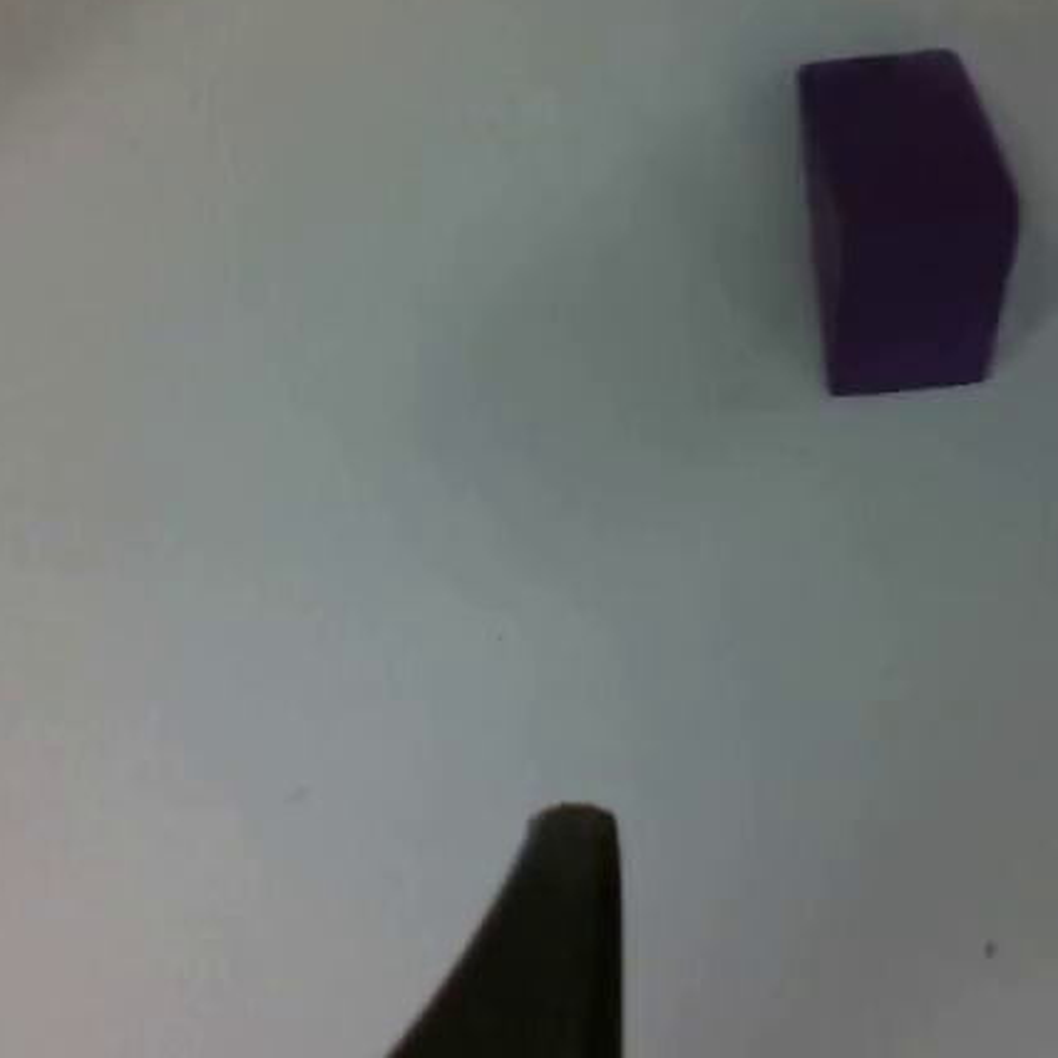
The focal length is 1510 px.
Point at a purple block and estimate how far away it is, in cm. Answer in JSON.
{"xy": [910, 187], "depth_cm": 23.7}
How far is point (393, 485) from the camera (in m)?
0.265
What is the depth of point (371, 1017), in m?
0.273
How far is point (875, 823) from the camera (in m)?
0.277
